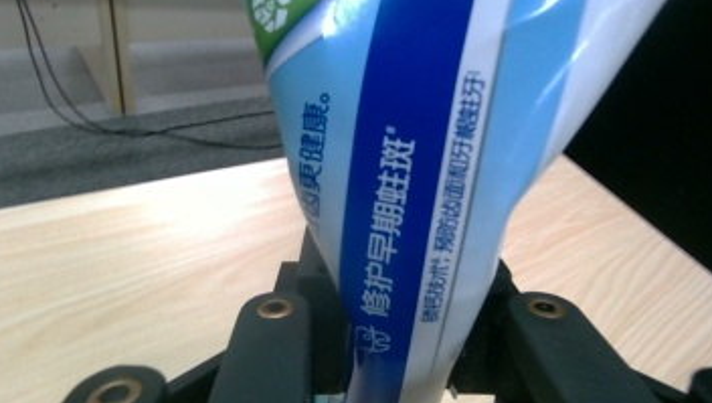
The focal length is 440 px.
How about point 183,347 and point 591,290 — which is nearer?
point 183,347

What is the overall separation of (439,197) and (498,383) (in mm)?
41

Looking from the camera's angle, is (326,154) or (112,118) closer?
(326,154)

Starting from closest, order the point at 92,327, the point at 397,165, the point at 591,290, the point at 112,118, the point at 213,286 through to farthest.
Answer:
1. the point at 397,165
2. the point at 92,327
3. the point at 213,286
4. the point at 591,290
5. the point at 112,118

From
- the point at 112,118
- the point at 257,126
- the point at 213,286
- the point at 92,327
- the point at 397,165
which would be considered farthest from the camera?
the point at 257,126

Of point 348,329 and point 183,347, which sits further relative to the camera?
point 183,347

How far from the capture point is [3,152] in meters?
1.150

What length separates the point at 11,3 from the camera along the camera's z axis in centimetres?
103.2

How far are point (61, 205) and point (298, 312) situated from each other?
1.031 feet

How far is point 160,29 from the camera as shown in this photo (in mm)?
1305

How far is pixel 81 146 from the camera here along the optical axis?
124.3 cm

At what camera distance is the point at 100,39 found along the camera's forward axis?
1219 millimetres

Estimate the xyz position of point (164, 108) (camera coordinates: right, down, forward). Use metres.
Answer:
(-0.652, -0.317, 1.482)

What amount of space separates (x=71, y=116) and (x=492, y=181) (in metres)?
1.565

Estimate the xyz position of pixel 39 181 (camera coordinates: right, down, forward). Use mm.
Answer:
(-831, -53, 1122)

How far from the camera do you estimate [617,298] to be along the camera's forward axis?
15.74 inches

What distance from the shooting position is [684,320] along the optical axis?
40.2 centimetres

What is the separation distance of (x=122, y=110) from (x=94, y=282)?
1.309 metres

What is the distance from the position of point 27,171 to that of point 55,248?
1088mm

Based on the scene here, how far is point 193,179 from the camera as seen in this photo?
365 mm

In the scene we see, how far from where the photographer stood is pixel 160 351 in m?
0.256

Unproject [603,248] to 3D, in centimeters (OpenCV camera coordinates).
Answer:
(25.1, 4.7, 44.9)

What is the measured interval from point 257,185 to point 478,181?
0.335 metres
